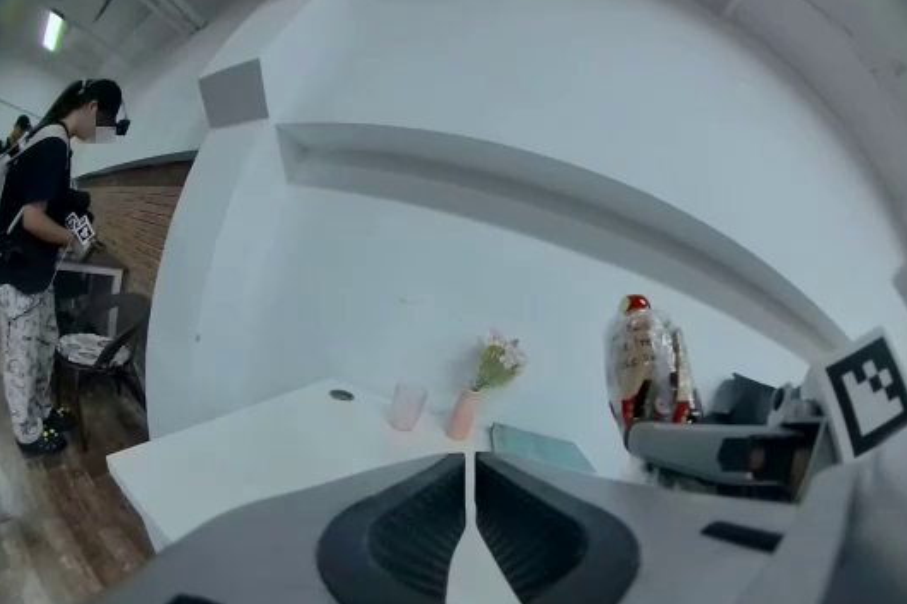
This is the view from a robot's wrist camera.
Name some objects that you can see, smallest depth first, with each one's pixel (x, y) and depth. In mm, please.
clear plastic bag: [647, 365]; 158 mm
pink glass cup: [408, 401]; 556 mm
white flower bouquet: [502, 360]; 580 mm
pink vase: [459, 425]; 592 mm
teal book: [505, 438]; 601 mm

